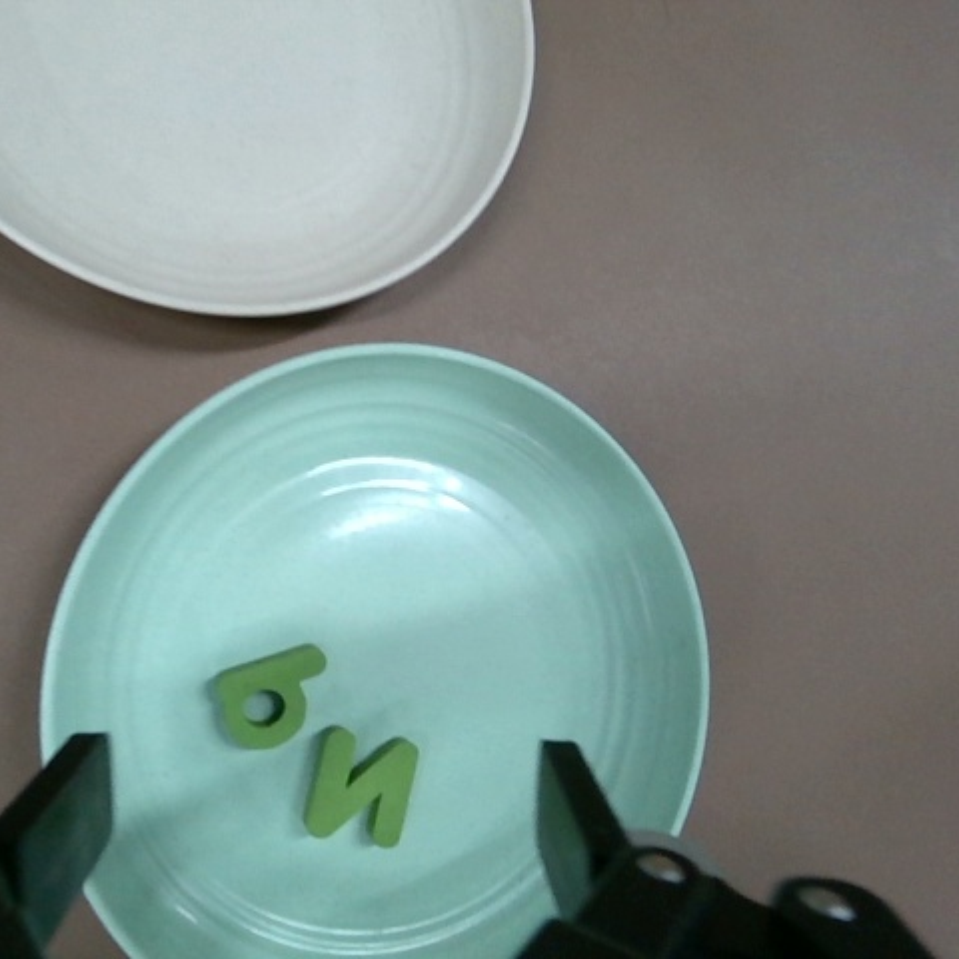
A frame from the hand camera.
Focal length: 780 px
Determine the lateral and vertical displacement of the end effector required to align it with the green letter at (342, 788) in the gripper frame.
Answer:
Right 0.1 cm, down 3.1 cm.
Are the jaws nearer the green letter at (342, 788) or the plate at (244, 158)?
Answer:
The green letter.
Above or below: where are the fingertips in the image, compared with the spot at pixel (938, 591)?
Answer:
Below.
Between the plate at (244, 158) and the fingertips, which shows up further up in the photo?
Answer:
The plate at (244, 158).
